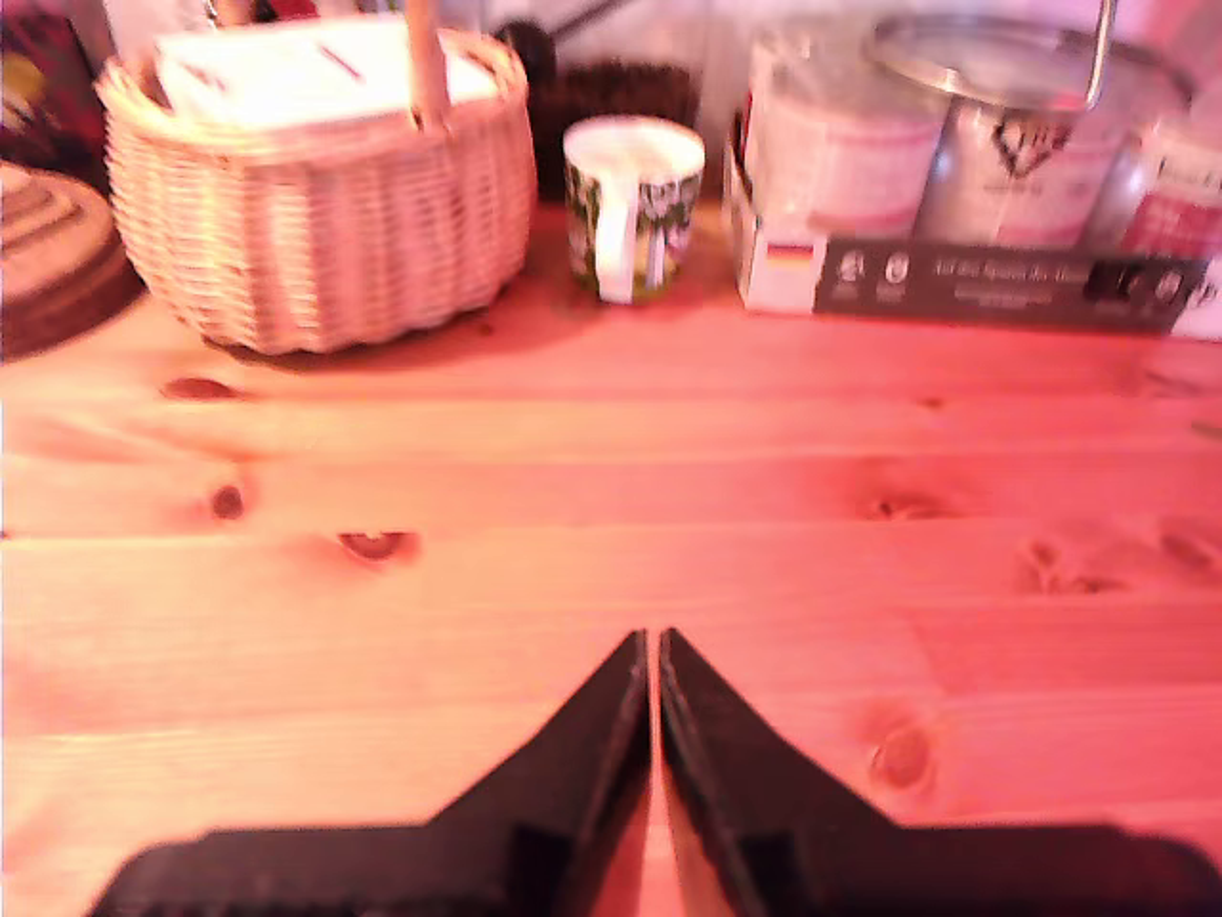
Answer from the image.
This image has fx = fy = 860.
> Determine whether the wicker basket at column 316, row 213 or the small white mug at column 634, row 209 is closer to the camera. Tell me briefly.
Closer: the wicker basket
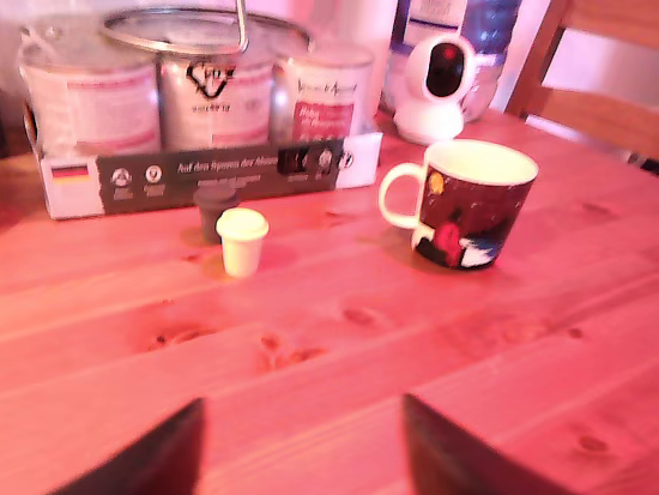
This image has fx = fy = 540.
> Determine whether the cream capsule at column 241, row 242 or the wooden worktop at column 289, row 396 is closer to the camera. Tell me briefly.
Closer: the wooden worktop
